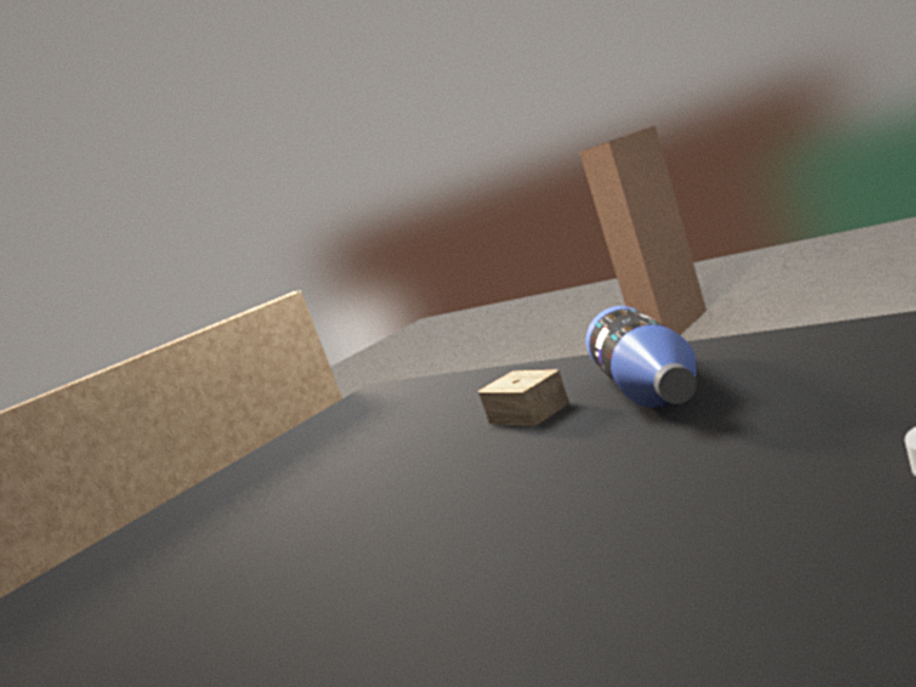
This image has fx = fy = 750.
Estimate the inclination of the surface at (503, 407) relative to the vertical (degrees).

0

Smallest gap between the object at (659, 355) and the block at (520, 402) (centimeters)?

3.8

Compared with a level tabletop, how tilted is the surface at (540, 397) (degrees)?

90

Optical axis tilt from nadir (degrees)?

79

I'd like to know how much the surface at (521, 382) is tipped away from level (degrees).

0

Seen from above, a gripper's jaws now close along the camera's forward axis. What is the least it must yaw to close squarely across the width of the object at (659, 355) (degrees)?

89

